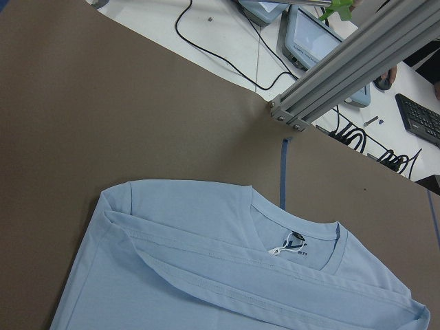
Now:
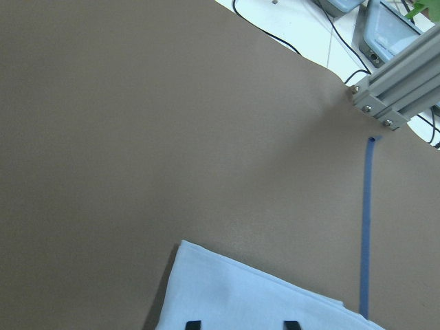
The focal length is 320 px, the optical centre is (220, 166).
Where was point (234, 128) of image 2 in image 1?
[187, 148]
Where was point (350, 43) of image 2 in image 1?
[274, 49]
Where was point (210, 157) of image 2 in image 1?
[173, 171]
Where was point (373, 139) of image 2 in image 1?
[286, 140]
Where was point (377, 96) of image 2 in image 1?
[286, 110]
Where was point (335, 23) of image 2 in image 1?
[261, 31]
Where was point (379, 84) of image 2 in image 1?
[287, 101]
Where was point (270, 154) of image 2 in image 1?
[213, 162]
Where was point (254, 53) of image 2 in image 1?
[196, 86]
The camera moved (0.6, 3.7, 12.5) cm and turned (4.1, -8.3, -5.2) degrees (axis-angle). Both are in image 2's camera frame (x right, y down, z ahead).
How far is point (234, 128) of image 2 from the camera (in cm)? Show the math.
Match in image 1: (187, 148)
Lens distortion: small
Without the rotation = (187, 148) rotated by (-4.1, 8.3, 5.2) degrees = (234, 170)
Disparity in y = 170 - 128 = 42 px
Pixels from centre = 170 - 166 = 4 px
Depth = (focal length * move down - pixels from centre * move ahead) / disparity = (320 * 3.7 - 4 * 12.5) / 42 = (1184 - 50) / 42 = 1134 / 42 = 27.0 cm
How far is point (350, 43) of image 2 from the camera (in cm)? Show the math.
Match in image 1: (274, 49)
Lens distortion: small
Without the rotation = (274, 49) rotated by (-4.1, 8.3, 5.2) degrees = (331, 78)
Disparity in y = 78 - 43 = 35 px
Pixels from centre = 78 - 166 = -88 px
Depth = (focal length * move down - pixels from centre * move ahead) / disparity = (320 * 3.7 - (-88) * 12.5) / 35 = (1184 - (-1100)) / 35 = 2284 / 35 = 65.3 cm
